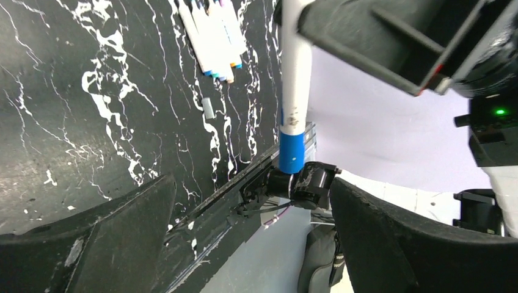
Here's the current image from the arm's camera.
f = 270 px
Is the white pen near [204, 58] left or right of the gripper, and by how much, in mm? 72 mm to the left
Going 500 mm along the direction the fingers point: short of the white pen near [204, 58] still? No
